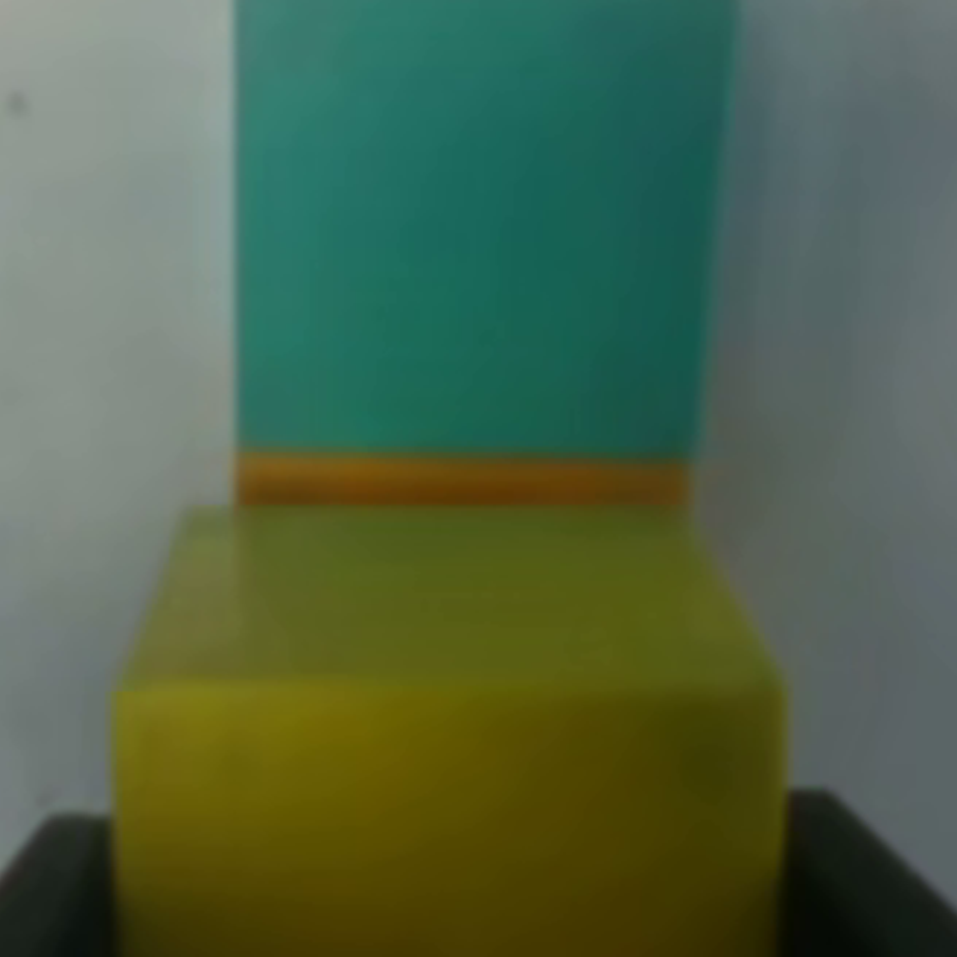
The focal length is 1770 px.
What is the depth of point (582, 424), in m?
0.17
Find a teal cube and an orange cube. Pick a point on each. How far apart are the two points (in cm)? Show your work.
Teal cube: at (477, 196), depth ≈ 16.2 cm
Orange cube: at (459, 477), depth ≈ 17.0 cm
Gap across the image ≈ 2.6 cm
Depth gap = 17.0 - 16.2 = 0.8 cm
Distance = √(gap across the image² + depth gap²) = √(2.6² + 0.8²) = 2.7 cm
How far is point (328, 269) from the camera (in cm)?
16.4
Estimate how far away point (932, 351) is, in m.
0.19
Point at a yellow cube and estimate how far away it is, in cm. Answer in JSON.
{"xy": [447, 865], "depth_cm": 12.9}
